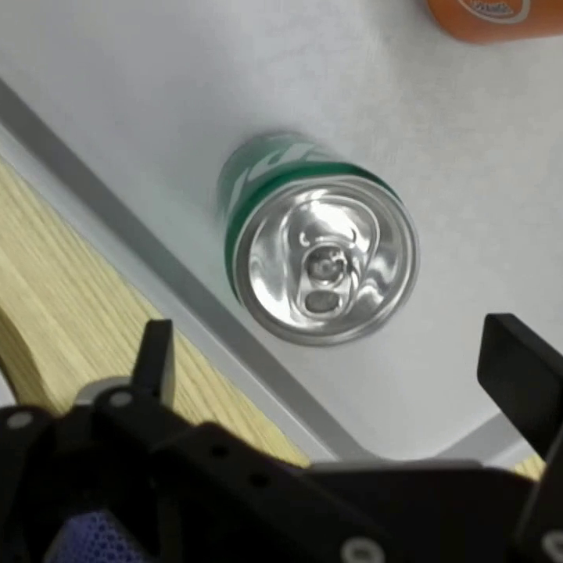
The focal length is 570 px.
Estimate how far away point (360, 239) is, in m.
0.172
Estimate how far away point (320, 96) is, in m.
0.249
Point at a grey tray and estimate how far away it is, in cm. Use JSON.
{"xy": [536, 139], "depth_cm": 25.6}
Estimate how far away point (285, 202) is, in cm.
16.9
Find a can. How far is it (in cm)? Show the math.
Pixel: (320, 233)
Endpoints: (225, 245), (414, 229)
Size in pixels = sqrt((414 - 225)^2 + (245 - 229)^2) = 190 px
True size: about 5.7 cm
Distance from the camera = focal length * true size / size in pixels = 570 * 5.7 / 190 = 17.1 cm
